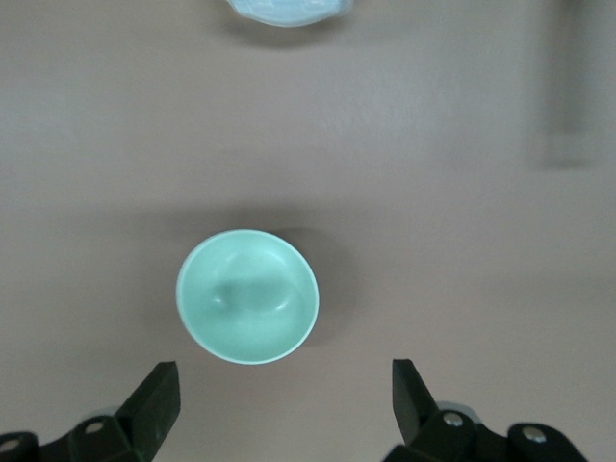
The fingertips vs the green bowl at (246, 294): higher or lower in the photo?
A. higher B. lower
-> B
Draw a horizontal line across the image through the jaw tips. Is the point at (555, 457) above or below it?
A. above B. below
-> B
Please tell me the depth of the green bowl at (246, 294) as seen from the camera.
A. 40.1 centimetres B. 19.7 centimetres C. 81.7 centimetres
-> A
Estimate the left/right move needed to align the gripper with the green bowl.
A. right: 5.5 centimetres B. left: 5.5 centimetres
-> B
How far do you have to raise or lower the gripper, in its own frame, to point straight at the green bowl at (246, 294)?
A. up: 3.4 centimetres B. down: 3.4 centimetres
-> B
